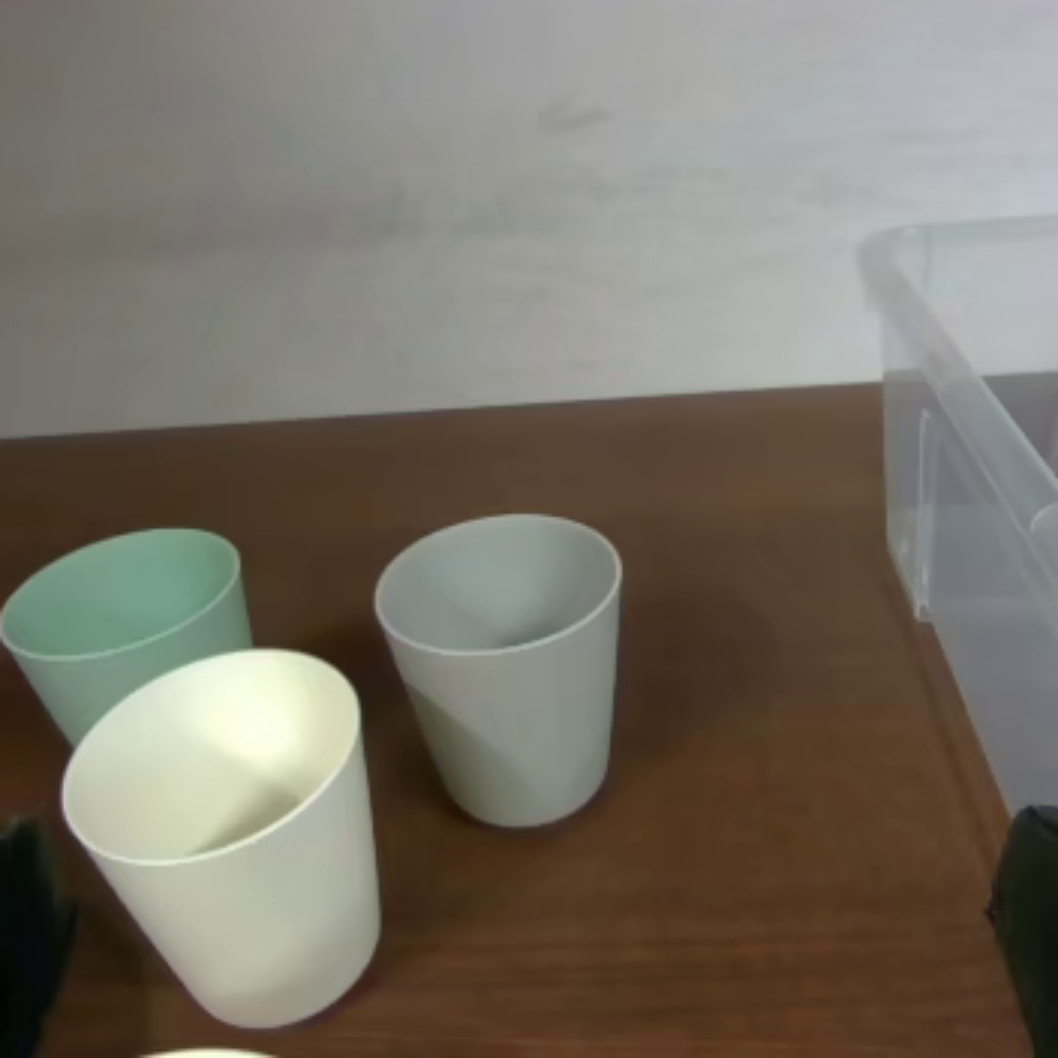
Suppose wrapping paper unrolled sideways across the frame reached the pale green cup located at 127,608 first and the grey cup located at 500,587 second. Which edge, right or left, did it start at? left
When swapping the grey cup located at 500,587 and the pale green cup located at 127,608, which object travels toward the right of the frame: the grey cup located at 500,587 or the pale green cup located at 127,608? the pale green cup
